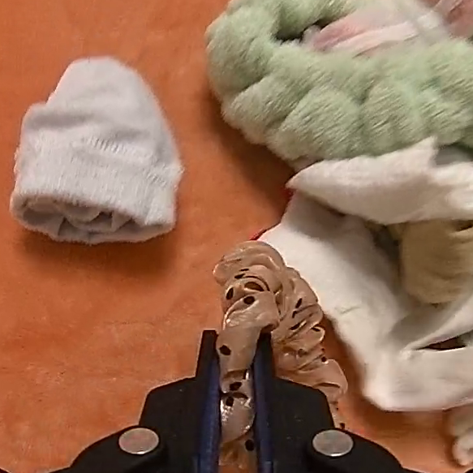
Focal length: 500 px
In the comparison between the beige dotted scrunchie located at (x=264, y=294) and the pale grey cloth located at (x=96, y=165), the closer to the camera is the beige dotted scrunchie.
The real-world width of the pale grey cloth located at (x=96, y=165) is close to six centimetres.
